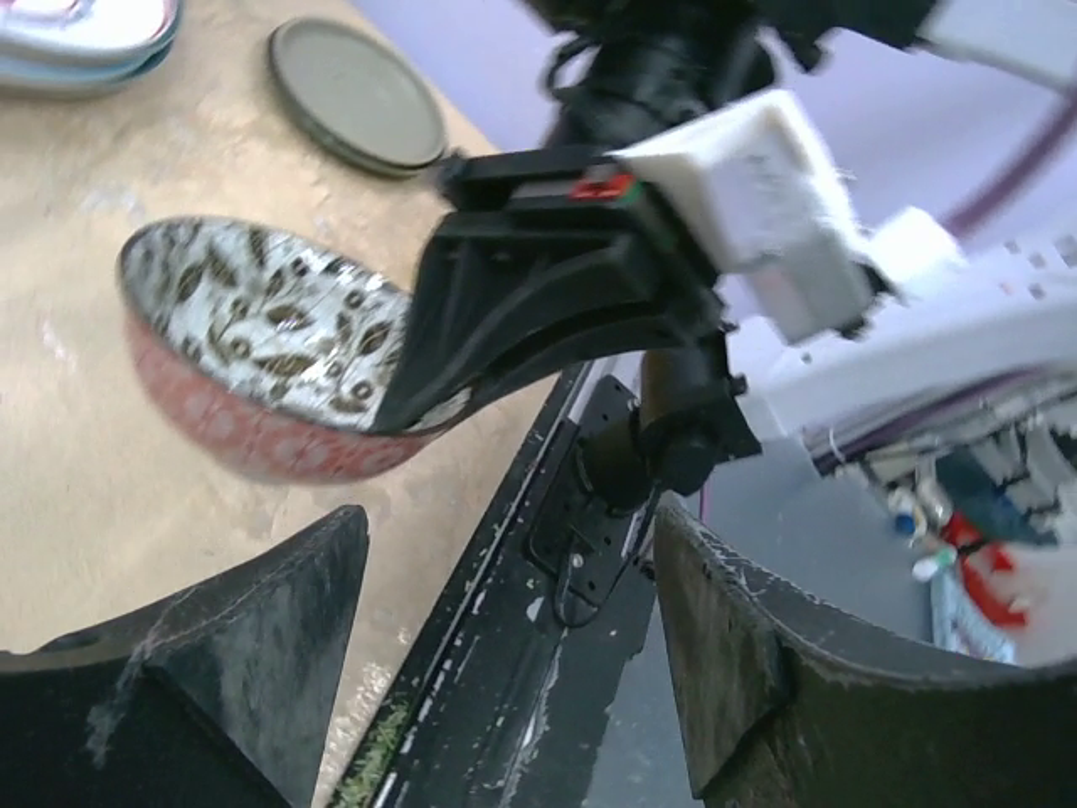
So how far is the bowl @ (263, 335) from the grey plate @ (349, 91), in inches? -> 13.5 in
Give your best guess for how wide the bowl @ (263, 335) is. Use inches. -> 4.1 in
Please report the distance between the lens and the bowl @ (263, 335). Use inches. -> 10.0 in
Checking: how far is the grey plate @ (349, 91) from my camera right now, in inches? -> 20.1 in
